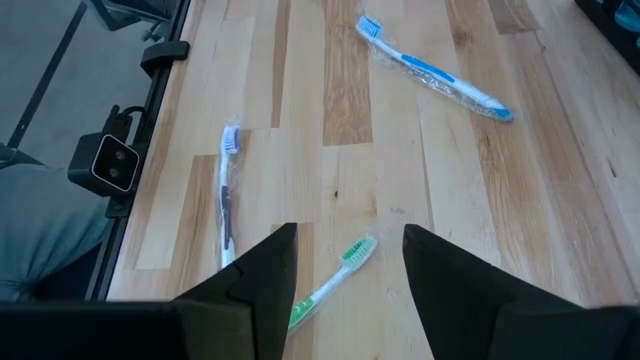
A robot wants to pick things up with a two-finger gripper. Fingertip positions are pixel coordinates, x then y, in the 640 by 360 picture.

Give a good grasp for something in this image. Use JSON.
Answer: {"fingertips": [[321, 247], [388, 280]]}

